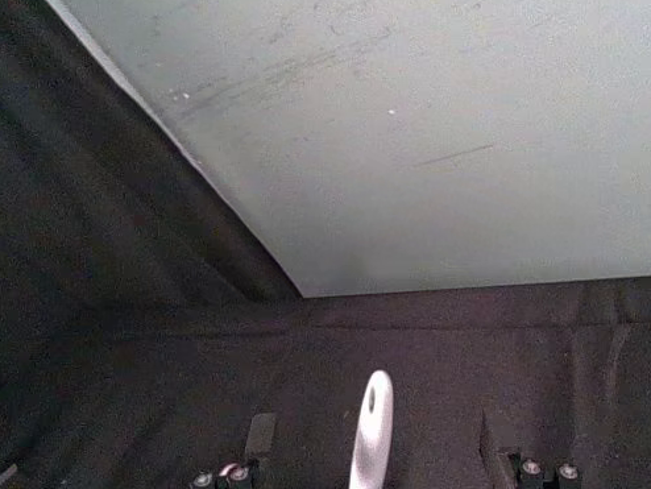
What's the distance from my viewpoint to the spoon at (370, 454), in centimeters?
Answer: 17.9
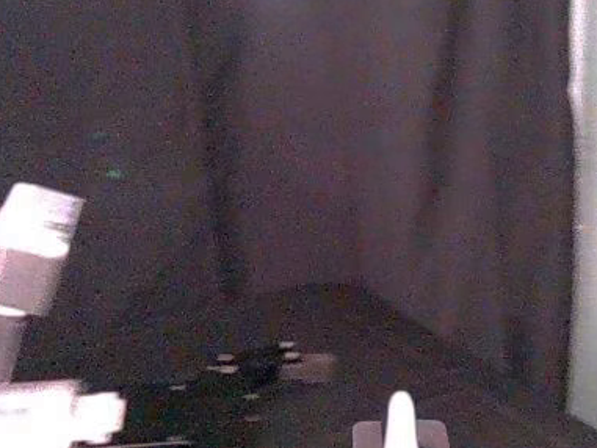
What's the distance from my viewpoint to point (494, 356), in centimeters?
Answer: 91.6
